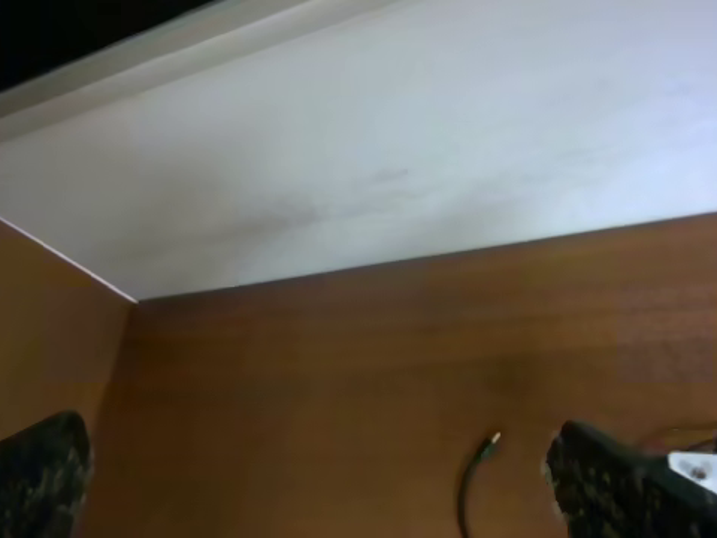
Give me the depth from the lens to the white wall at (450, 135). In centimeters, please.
49.5 cm

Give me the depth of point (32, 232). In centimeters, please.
67.5 cm

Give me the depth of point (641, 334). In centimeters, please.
54.0 cm

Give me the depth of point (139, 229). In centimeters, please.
66.1 cm

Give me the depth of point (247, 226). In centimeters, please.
64.4 cm

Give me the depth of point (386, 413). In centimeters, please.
59.0 cm

